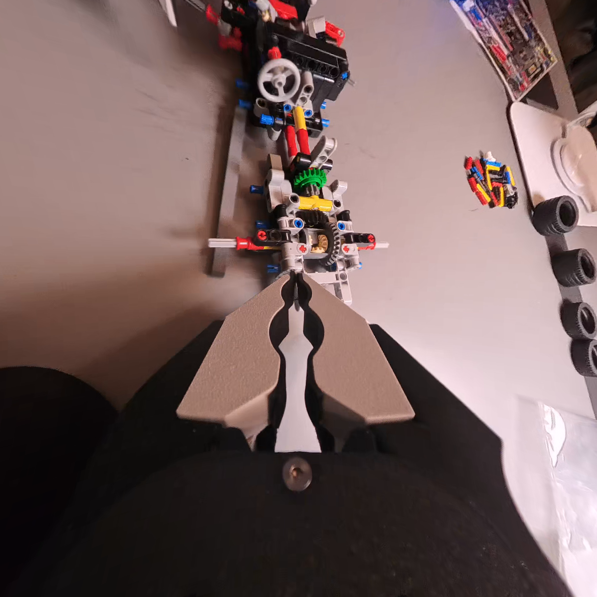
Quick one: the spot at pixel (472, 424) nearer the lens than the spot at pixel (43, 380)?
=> Yes
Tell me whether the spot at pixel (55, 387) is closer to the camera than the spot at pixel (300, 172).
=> Yes
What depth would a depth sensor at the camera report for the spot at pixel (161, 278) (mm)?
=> 146 mm
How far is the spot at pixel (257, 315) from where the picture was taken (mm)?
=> 99 mm
